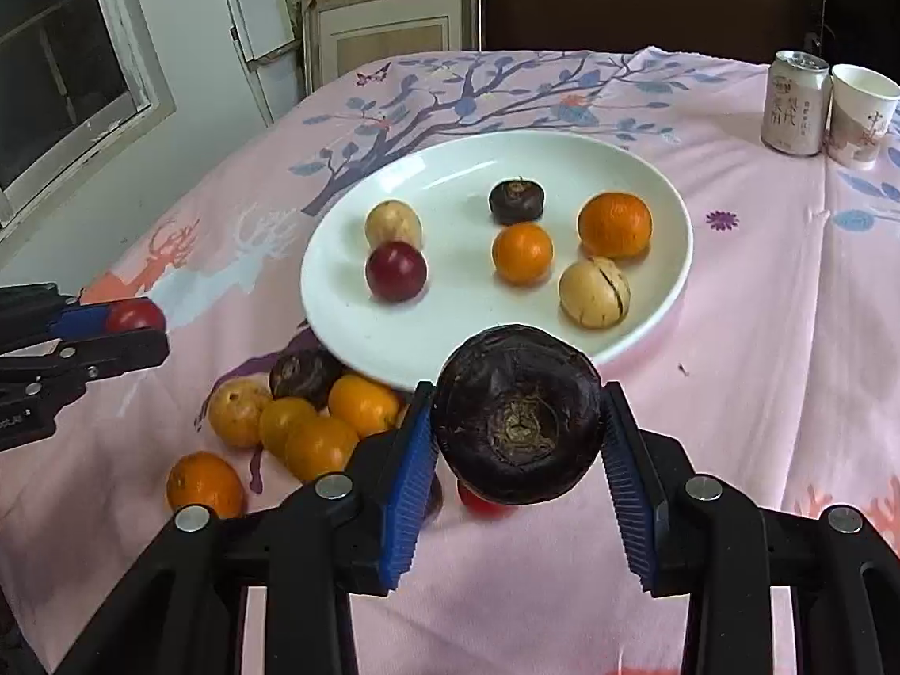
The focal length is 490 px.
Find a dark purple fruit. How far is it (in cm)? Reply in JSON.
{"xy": [516, 406], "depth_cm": 10.0}
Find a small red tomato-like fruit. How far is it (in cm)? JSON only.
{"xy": [397, 266], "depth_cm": 29.0}
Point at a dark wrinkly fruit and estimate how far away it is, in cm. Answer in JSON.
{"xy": [300, 374], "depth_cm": 26.0}
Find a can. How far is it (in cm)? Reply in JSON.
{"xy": [797, 98], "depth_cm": 36.6}
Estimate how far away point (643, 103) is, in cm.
49.9
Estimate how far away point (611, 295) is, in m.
0.259
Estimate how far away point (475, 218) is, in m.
0.368
